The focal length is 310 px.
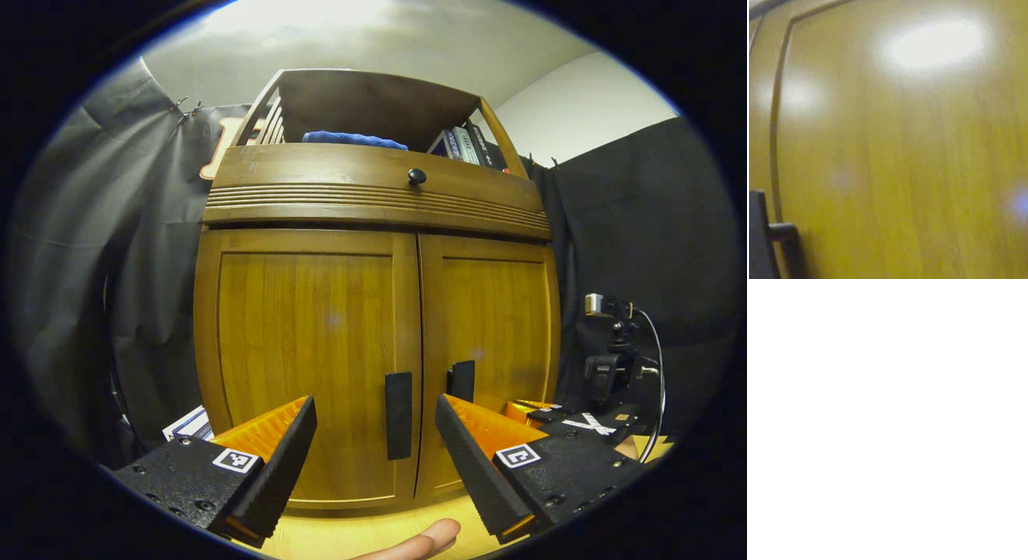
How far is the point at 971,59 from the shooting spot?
0.555 feet

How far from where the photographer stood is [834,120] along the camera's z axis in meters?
0.191

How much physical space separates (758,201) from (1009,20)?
181 mm

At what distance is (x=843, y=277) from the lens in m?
0.166

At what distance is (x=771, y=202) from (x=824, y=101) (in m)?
0.078

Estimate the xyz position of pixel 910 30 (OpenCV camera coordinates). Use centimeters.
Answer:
(0.8, -8.0, 19.0)

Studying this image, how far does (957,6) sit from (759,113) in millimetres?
153

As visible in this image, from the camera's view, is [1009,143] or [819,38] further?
[819,38]

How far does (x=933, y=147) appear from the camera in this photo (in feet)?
0.535

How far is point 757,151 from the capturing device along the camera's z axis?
205mm

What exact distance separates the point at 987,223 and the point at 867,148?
0.272 feet

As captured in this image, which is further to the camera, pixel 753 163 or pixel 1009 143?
pixel 753 163

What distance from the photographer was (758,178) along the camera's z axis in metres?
0.199

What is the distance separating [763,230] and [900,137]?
0.092 m

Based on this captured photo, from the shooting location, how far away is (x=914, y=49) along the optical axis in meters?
0.184

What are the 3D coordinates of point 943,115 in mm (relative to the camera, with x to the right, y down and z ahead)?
(29, -15, 165)

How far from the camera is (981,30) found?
0.174 m

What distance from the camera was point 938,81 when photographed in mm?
171

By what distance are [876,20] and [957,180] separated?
13.9 cm

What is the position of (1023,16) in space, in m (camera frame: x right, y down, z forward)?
(0.073, -0.093, 0.169)
